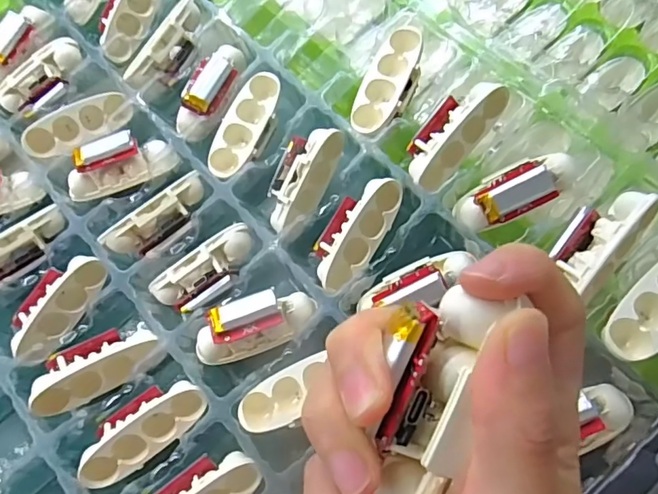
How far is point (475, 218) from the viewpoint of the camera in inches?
9.78

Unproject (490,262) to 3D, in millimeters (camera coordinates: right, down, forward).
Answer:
(39, 4, 120)

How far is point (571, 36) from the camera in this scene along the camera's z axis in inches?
12.85

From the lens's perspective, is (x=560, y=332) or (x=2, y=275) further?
(x=2, y=275)

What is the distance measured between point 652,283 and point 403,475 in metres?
0.153

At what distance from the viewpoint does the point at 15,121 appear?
12.23 inches

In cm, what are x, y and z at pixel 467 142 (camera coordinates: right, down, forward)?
(7.2, -5.4, 25.8)

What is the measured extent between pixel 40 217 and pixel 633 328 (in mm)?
305

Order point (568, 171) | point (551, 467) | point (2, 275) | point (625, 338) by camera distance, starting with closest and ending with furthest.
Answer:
1. point (551, 467)
2. point (625, 338)
3. point (568, 171)
4. point (2, 275)

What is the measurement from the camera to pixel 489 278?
0.116 metres

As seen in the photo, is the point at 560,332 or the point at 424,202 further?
the point at 424,202

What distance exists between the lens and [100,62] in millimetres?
311

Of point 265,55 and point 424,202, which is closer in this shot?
point 424,202

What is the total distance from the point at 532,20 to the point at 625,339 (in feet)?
0.763

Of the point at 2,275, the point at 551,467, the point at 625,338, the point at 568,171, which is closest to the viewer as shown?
the point at 551,467

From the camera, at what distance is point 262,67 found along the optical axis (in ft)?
0.947

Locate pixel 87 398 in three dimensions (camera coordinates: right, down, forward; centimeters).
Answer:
(-12.2, 7.7, 25.8)

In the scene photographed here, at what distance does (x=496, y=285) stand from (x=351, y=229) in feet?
0.457

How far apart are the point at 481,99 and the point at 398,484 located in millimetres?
189

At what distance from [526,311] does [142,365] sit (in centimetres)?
20.0

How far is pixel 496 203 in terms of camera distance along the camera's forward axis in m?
0.235

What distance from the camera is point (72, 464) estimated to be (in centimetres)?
24.1

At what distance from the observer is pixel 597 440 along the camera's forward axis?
0.216m
